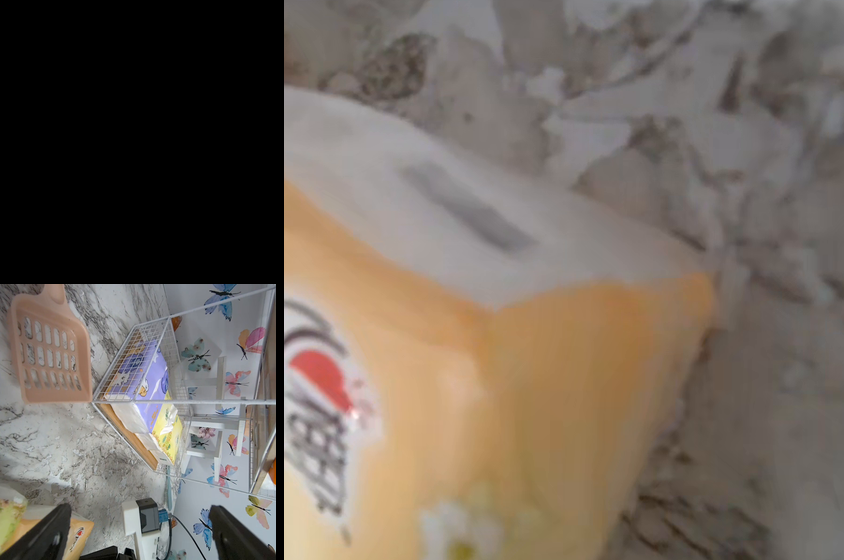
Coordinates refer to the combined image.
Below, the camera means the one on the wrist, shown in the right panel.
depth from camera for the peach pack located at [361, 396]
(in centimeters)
about 5.9 cm

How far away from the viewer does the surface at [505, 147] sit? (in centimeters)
about 10.2 cm

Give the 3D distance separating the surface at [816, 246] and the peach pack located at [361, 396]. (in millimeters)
about 57 mm

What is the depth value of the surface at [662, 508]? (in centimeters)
about 9.9 cm

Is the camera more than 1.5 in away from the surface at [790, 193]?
yes

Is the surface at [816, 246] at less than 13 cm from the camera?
yes

